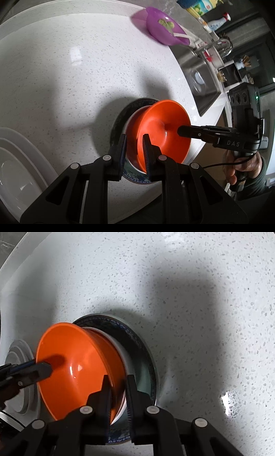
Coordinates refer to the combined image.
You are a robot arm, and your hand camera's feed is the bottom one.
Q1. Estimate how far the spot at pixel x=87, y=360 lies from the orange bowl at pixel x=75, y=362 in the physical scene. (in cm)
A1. The distance is about 1.4 cm.

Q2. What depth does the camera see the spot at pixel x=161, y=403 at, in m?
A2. Close to 0.180 m.

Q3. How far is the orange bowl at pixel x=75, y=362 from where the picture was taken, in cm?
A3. Close to 15.8 cm.

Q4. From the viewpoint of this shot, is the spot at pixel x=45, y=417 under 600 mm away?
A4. Yes

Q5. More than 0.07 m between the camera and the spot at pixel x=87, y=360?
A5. Yes

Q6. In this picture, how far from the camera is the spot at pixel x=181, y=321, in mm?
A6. 177 mm or so.

